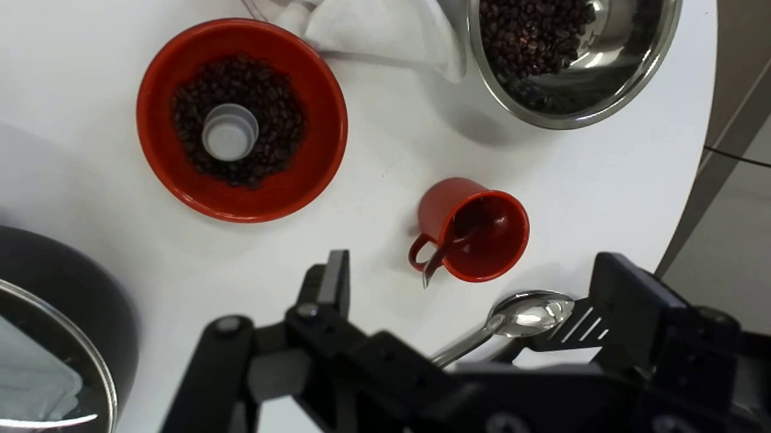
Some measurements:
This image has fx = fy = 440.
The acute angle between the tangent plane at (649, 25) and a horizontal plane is 79 degrees.
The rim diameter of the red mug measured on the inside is 79 mm.
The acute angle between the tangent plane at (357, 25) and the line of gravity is 73 degrees.
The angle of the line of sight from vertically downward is 23 degrees.
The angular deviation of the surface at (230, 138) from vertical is 82 degrees.
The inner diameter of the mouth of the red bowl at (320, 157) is 151 mm.
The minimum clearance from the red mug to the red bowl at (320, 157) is 104 mm.
